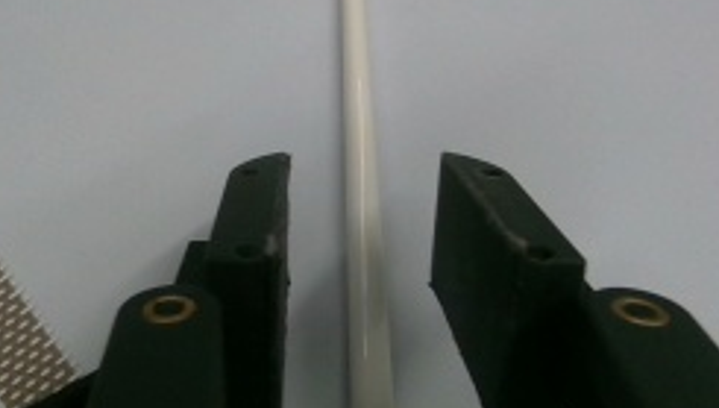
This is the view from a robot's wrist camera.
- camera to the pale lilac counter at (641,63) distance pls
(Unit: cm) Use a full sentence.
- In this image, the depth of the pale lilac counter at (641,63) is roughly 15.6 cm.
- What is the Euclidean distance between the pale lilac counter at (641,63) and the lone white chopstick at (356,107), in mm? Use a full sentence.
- Measured point to point, the pale lilac counter at (641,63) and the lone white chopstick at (356,107) are 71 mm apart.
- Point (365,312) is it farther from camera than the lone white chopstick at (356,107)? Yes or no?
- No
